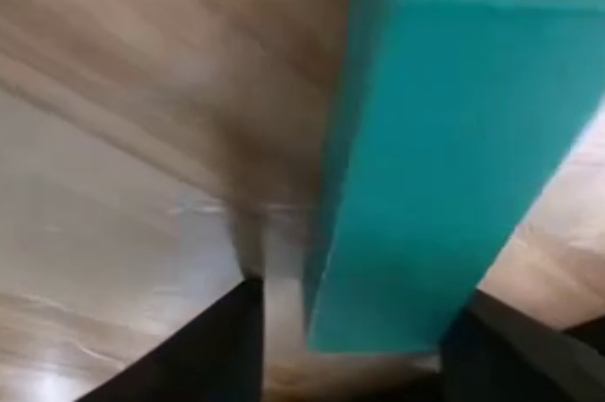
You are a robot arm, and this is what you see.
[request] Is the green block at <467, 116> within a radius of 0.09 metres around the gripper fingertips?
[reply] Yes.
